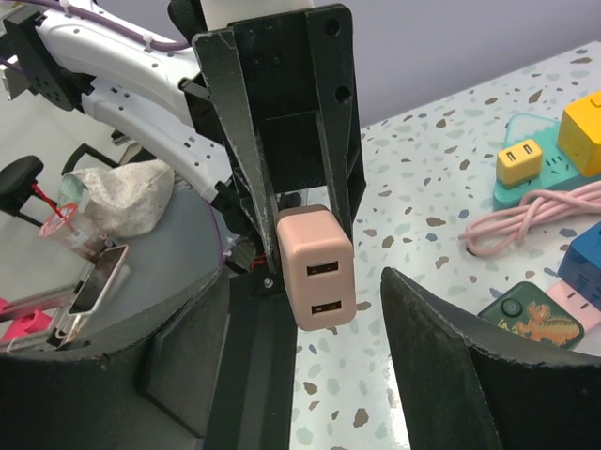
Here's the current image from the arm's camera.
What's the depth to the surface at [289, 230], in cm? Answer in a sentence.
The depth of the surface at [289, 230] is 15.1 centimeters.
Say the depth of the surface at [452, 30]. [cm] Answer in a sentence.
The camera sees the surface at [452, 30] at a depth of 60.9 centimeters.
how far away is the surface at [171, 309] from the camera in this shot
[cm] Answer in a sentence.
The depth of the surface at [171, 309] is 9.7 centimeters.
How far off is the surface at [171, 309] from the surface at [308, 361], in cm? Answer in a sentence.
A string stretched from the surface at [308, 361] to the surface at [171, 309] would measure 37.2 centimeters.
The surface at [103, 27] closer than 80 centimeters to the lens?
yes
